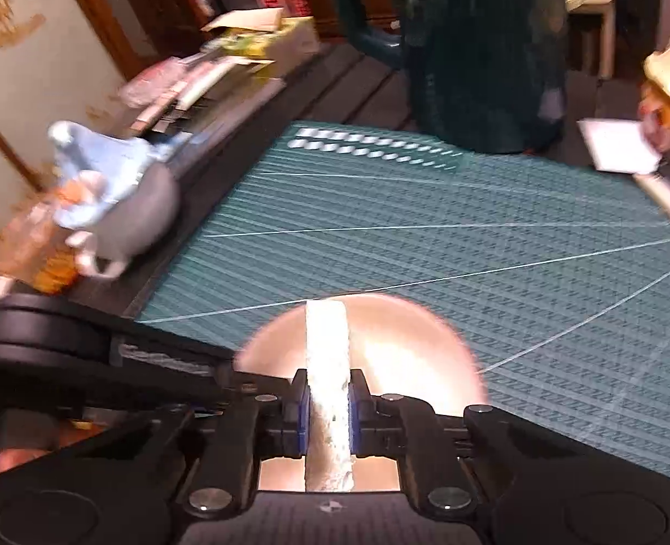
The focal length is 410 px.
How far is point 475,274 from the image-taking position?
0.828 ft

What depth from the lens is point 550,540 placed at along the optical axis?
4.1cm

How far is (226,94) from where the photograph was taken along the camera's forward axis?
0.426 meters

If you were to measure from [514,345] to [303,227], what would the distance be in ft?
0.589

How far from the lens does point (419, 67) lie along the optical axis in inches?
11.90

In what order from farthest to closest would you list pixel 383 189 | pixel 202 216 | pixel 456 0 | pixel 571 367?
1. pixel 202 216
2. pixel 383 189
3. pixel 456 0
4. pixel 571 367

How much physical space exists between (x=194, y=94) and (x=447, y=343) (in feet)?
1.260

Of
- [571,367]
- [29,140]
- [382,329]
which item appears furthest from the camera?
[29,140]

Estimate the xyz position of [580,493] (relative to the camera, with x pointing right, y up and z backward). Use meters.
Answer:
(0.039, -0.035, -0.049)

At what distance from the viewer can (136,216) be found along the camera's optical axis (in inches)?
12.50

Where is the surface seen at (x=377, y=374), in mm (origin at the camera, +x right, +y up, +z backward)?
(18, -43, -166)

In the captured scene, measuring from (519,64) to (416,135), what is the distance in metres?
0.120

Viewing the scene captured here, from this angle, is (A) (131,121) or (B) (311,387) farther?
(A) (131,121)

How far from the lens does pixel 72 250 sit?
364mm

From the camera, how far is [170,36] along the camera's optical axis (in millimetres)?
2154

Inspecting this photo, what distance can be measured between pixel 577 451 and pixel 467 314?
0.180 metres

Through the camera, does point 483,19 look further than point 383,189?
No

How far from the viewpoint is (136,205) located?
0.313 m

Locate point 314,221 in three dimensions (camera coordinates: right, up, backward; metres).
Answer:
(-0.016, 0.040, -0.318)

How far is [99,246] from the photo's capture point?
31.2 cm

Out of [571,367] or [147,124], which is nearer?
[571,367]

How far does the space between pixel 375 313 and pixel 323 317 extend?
45mm

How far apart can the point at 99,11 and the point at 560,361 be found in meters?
1.986
